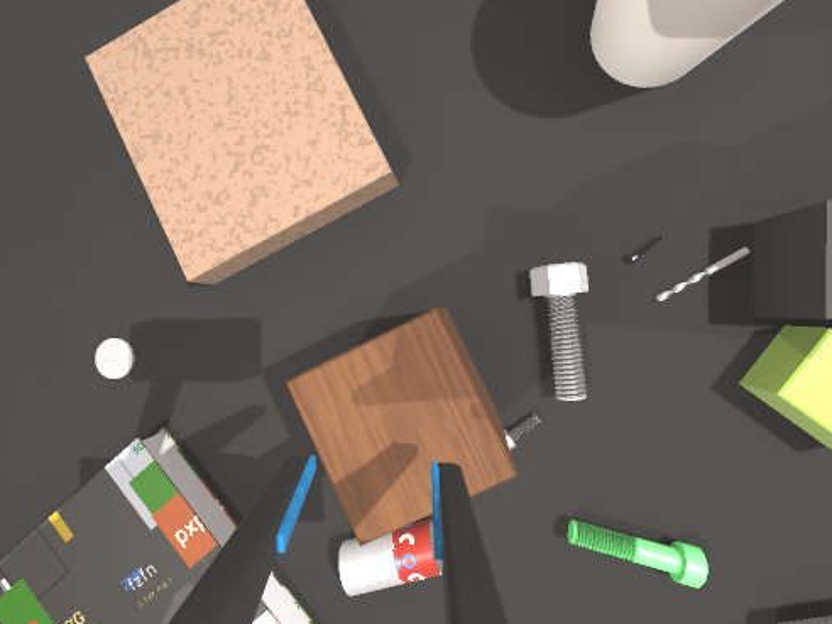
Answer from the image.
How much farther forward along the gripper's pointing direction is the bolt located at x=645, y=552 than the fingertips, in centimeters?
Around 7.5 centimeters.

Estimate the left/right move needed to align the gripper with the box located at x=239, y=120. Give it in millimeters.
Left by 84 millimeters.

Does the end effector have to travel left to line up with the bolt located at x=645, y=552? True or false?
False.

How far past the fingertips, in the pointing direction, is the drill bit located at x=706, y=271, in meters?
Around 0.118 meters.

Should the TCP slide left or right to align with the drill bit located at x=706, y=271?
Right.

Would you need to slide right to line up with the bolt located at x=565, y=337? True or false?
True.

